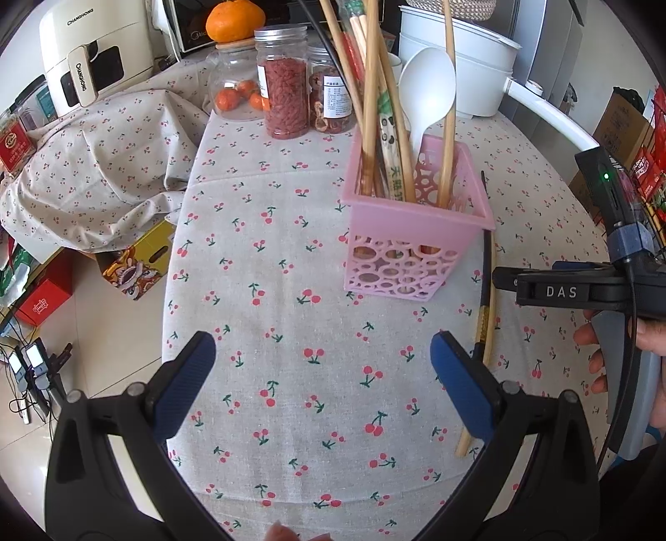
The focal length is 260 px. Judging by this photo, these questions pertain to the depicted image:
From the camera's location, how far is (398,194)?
0.147 metres

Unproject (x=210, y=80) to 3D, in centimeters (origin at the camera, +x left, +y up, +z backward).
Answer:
(16.8, 27.4, -28.9)

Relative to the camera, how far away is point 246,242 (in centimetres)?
21.8

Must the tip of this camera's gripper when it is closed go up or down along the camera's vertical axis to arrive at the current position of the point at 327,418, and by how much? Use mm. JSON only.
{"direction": "down", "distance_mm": 69}

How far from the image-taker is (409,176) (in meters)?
0.142

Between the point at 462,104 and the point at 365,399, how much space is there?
0.450 m

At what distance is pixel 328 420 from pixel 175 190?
50.5 centimetres

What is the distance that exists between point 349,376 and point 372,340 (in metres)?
0.030

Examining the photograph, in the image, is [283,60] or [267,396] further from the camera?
[283,60]

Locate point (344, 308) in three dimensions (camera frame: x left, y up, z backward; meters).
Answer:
(-0.017, -0.035, -0.188)

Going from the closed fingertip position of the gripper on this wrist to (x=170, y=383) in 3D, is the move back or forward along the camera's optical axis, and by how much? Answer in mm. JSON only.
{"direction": "back", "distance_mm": 64}

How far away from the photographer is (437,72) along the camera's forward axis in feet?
0.351

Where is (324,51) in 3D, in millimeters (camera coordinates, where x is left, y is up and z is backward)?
(-3, 228, -209)

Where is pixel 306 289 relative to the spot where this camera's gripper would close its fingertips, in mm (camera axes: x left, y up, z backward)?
(12, 13, -66)

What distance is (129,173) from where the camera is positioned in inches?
14.57

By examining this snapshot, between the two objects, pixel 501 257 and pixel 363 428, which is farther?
pixel 501 257

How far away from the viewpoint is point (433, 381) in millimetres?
155

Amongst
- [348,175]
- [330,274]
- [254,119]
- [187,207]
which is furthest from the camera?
[254,119]

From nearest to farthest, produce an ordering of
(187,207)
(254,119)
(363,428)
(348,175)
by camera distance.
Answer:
(348,175)
(363,428)
(187,207)
(254,119)

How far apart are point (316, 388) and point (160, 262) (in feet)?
1.730

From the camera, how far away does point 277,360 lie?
16.7 cm

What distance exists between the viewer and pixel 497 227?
8.92 inches

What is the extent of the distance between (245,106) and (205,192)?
0.183 metres

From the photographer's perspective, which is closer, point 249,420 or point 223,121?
point 249,420

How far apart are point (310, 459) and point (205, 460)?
0.075 m

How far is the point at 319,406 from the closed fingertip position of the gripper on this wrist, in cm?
6.4

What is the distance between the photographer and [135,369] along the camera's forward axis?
0.436 meters
